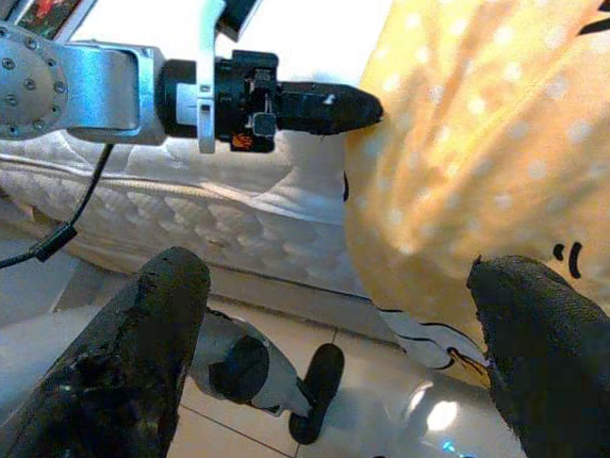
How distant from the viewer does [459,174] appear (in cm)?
26.5

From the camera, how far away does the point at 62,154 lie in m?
0.545

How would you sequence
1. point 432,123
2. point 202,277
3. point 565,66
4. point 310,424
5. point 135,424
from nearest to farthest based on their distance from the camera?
point 135,424
point 202,277
point 565,66
point 432,123
point 310,424

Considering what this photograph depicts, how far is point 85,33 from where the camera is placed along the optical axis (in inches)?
21.14

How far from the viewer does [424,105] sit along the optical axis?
0.882 feet

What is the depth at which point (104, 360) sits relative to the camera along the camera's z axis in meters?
0.062

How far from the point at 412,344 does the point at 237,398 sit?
0.209m

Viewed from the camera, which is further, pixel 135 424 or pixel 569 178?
pixel 569 178

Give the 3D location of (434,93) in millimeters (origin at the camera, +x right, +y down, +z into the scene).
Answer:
(80, -84, 265)

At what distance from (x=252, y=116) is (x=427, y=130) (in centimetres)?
11.0

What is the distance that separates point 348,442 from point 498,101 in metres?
0.676

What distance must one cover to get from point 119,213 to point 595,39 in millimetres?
588

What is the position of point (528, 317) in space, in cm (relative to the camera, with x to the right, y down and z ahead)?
(4.2, 1.7, 7.9)

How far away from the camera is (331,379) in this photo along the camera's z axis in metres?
0.774

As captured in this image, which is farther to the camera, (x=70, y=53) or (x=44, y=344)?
(x=44, y=344)

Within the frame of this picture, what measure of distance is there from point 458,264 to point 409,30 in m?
0.165

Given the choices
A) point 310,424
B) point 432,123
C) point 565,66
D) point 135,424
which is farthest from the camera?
point 310,424

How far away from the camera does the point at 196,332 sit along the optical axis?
91 millimetres

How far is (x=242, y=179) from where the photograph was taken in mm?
407

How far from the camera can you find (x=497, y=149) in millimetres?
242

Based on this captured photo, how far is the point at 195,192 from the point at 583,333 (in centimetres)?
42.3

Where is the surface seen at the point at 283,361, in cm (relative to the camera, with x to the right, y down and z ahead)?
(-3.1, 18.6, 60.2)

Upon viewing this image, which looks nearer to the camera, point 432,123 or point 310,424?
point 432,123
